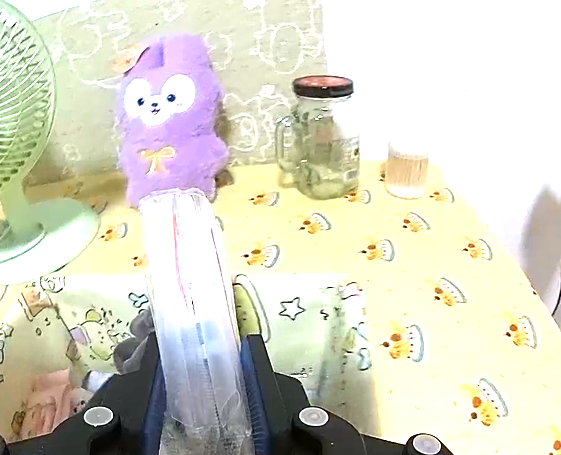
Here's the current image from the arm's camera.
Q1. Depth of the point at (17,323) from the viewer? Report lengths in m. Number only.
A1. 0.171

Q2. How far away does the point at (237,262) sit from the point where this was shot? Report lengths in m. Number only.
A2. 0.362

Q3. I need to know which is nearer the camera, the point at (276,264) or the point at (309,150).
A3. point at (276,264)

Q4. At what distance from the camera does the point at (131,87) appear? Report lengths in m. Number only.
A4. 0.418

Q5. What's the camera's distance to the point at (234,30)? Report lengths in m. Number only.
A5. 0.450

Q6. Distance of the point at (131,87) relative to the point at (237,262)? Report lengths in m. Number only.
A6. 0.260

